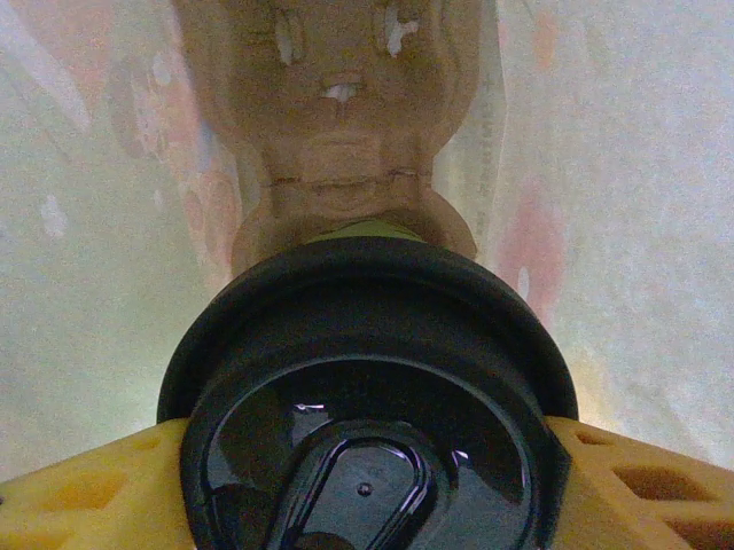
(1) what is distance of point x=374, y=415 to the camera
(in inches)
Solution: Looks like 2.8 in.
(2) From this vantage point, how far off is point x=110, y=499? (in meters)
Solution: Estimated at 0.067 m.
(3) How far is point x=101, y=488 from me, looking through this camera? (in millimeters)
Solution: About 69 mm.
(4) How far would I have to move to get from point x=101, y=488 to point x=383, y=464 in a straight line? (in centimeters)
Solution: I get 4.4 cm.
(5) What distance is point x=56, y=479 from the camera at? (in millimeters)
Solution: Estimated at 70 mm.
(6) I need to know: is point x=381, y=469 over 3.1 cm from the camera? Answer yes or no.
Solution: Yes.
